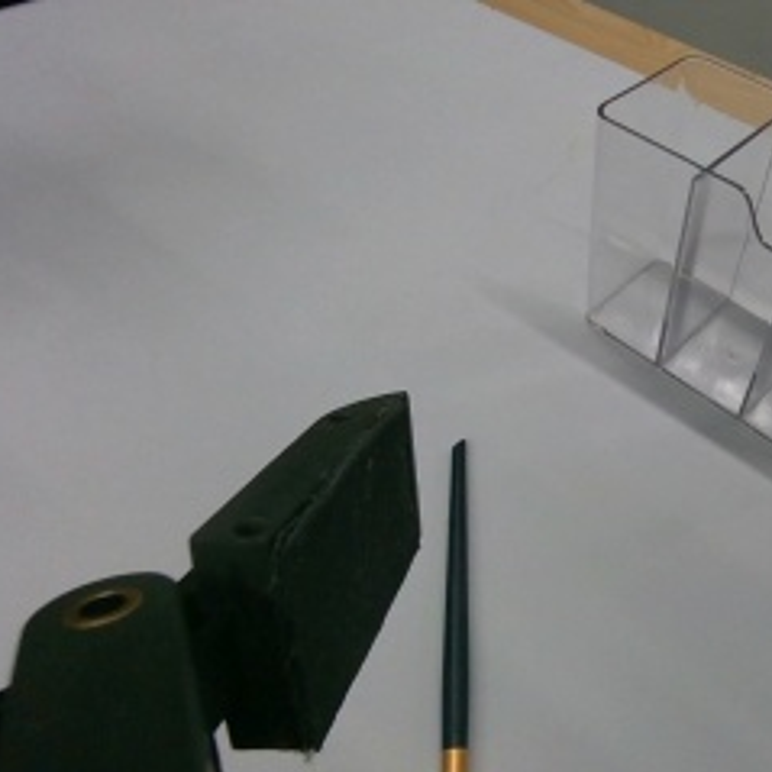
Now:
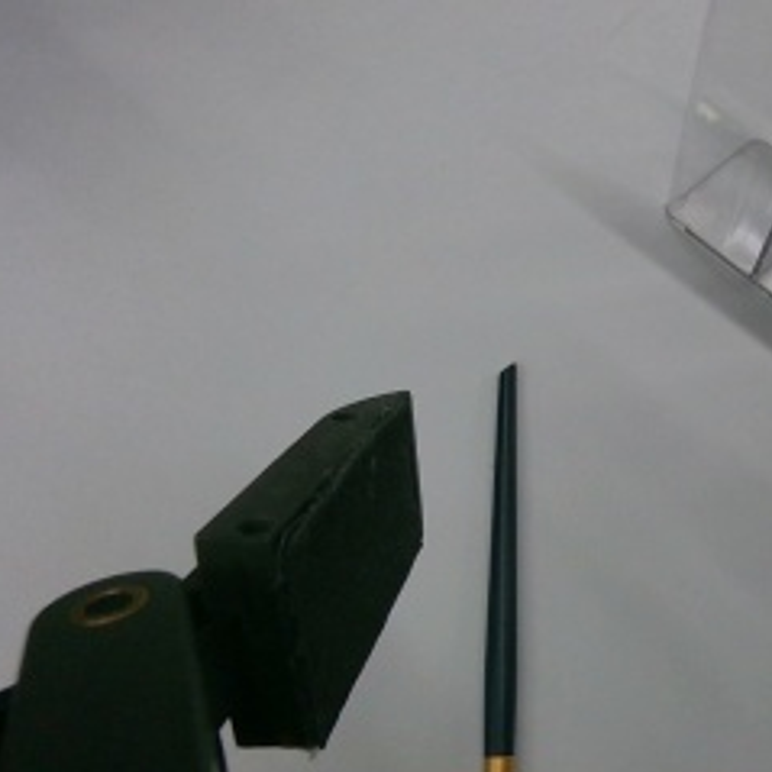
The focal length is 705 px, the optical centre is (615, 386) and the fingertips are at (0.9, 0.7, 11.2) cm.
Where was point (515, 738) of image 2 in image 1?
[469, 736]
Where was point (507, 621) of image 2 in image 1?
[460, 639]
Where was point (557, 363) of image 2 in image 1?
[500, 440]
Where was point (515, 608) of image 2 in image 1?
[467, 631]
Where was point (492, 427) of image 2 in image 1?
[446, 492]
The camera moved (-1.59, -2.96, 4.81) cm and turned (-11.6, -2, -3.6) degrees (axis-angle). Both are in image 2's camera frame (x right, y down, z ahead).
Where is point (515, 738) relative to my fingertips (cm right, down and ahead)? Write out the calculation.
Same point in image 1: (469, 736)
Lens distortion: small
With the camera's turn undone = (469, 736) rotated by (11.6, 2, 3.6) degrees = (488, 563)
Shift in y = 563 - 738 = -175 px
Pixels from centre = 563 - 386 = 177 px
Depth = (focal length * move down - pixels from centre * move ahead) / shift = (705 * (-2.96) - 177 * 4.81) / (-175) = (-2086.8 - 851.37) / (-175) = -2938.17 / (-175) = 16.8 cm
Right of the camera = (x - centre x) * depth / focal length = (515 - 615) * 16.8 / 705 = -2.4 cm
Down from the camera = (y - centre y) * depth / focal length = (738 - 386) * 16.8 / 705 = 8.4 cm
Offset = (right, down, depth) - fingertips = (-2.4, 8.4, 16.8) - (0.9, 0.7, 11.2) = (-3.3, 7.7, 5.6) cm
Between the fingers? no
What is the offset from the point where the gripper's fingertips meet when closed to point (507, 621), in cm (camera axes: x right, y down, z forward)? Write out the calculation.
Same point in image 1: (460, 639)
Lens distortion: small
With the camera's turn undone = (460, 639) rotated by (11.6, 2, 3.6) degrees = (482, 477)
Shift in y = 477 - 621 = -144 px
Pixels from centre = 477 - 386 = 91 px
Depth = (focal length * move down - pixels from centre * move ahead) / shift = (705 * (-2.96) - 91 * 4.81) / (-144) = (-2086.8 - 437.71) / (-144) = -2524.51 / (-144) = 17.5 cm
Right of the camera = (x - centre x) * depth / focal length = (507 - 615) * 17.5 / 705 = -2.7 cm
Down from the camera = (y - centre y) * depth / focal length = (621 - 386) * 17.5 / 705 = 5.8 cm
Offset = (right, down, depth) - fingertips = (-2.7, 5.8, 17.5) - (0.9, 0.7, 11.2) = (-3.6, 5.1, 6.3) cm
Between the fingers? no
